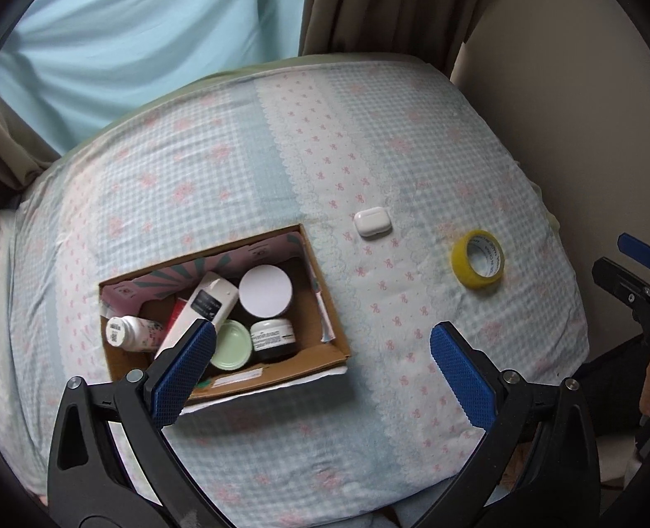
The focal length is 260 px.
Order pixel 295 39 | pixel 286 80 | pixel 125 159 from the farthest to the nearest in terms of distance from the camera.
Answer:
1. pixel 295 39
2. pixel 286 80
3. pixel 125 159

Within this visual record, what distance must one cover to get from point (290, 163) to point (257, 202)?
0.325 ft

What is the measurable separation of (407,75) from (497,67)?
1.170ft

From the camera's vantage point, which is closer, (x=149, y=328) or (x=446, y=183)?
(x=149, y=328)

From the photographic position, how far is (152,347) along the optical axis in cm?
29.0

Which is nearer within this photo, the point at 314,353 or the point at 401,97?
the point at 314,353

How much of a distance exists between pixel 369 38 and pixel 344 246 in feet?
2.407

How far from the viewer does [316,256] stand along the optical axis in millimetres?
396

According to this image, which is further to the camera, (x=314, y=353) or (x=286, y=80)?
(x=286, y=80)

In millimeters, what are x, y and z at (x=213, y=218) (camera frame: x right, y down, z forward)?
(-190, -75, 398)

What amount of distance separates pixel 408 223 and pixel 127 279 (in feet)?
1.468

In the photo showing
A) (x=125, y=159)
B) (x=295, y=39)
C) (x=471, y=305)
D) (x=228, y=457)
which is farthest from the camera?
(x=295, y=39)

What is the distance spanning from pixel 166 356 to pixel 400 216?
0.409m

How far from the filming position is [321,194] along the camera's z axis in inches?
16.65

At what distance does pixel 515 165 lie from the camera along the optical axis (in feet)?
1.540

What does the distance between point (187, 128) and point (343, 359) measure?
21.96 inches

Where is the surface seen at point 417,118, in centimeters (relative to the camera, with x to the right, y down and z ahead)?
(21.9, -33.8, 49.6)

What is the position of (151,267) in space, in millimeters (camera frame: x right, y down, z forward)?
(-223, 7, 274)

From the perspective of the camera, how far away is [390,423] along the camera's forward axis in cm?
31.5

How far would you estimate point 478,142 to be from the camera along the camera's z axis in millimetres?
494

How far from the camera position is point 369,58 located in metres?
0.571

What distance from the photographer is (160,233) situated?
0.383 meters

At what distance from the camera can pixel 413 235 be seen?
16.31 inches
